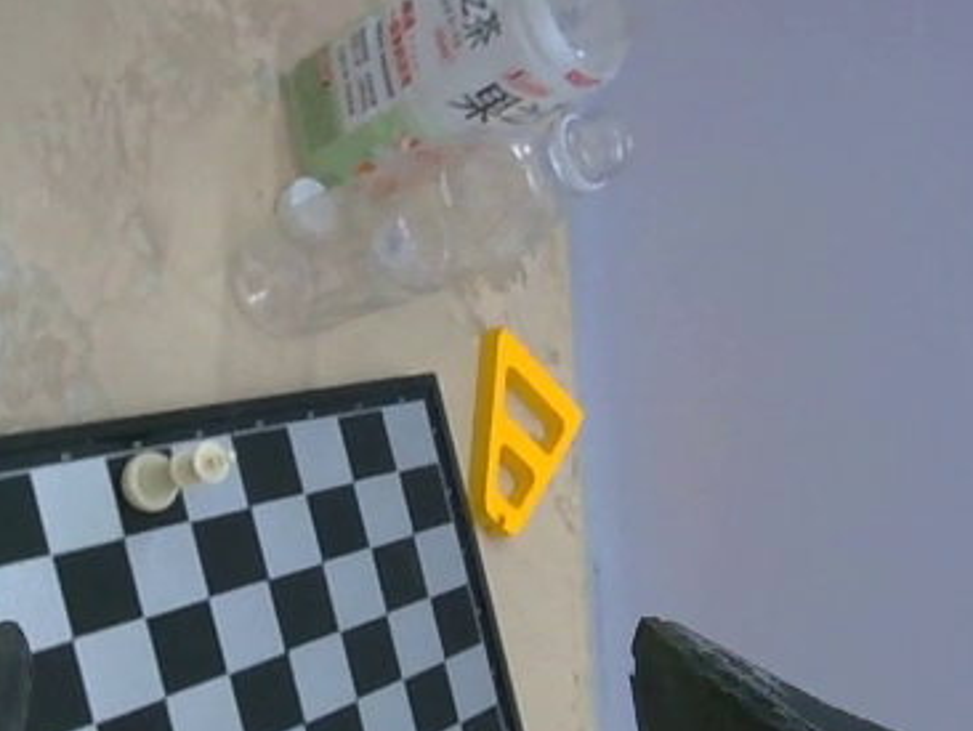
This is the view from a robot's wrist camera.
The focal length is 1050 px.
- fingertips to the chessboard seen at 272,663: 34.9 cm
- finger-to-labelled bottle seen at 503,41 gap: 41.1 cm
